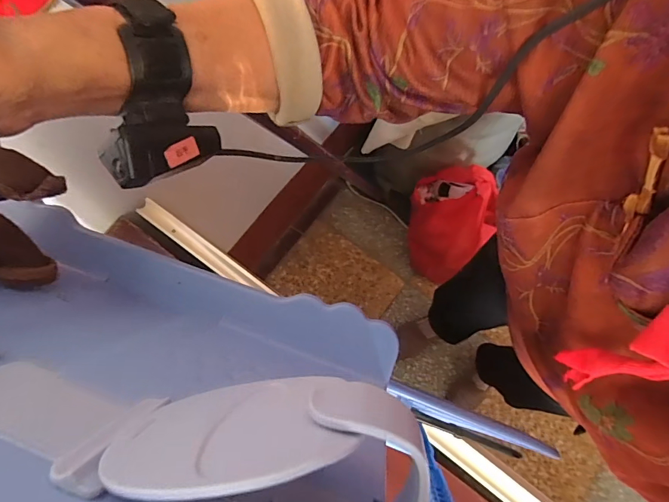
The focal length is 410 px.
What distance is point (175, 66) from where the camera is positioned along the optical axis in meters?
0.234

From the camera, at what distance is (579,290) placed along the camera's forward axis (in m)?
0.291

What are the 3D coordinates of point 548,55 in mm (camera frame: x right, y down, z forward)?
(117, -107, 227)

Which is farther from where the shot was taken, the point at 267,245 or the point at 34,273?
the point at 267,245

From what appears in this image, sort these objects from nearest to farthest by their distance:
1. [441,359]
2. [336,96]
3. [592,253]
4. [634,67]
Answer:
[634,67]
[592,253]
[336,96]
[441,359]

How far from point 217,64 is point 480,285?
3.115 ft

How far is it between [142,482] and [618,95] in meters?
0.255

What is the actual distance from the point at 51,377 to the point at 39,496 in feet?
0.203

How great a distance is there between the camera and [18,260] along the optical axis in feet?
0.686

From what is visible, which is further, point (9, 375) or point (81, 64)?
point (81, 64)

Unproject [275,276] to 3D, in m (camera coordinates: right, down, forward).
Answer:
(-0.209, 0.092, 1.473)

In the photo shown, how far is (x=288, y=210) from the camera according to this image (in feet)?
4.990

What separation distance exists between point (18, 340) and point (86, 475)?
94 millimetres

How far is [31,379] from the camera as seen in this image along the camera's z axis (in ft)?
0.480

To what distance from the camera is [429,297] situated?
1.467 metres

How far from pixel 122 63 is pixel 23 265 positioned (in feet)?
0.379

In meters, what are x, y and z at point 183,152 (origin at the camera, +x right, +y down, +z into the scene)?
(-0.093, -0.061, 0.256)

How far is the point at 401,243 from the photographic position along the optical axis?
1525 mm

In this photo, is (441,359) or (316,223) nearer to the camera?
(441,359)

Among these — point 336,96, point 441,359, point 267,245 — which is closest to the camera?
point 336,96

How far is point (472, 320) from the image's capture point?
1.181m

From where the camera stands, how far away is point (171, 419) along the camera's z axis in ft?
0.436

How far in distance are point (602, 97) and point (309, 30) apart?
0.175 m
